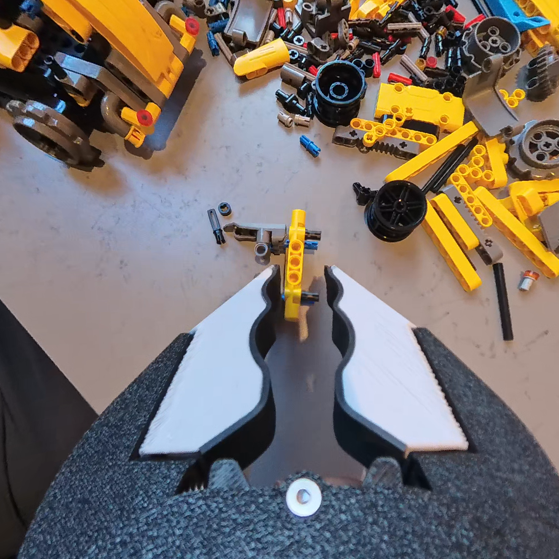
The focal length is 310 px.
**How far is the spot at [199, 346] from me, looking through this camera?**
approx. 3.6 inches

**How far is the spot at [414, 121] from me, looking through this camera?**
approx. 7.8 inches

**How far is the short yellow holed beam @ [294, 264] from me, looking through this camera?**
approx. 6.0 inches

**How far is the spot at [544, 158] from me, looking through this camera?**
approx. 7.1 inches

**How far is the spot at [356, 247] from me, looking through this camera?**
approx. 7.4 inches

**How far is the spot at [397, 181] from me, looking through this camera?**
approx. 6.9 inches

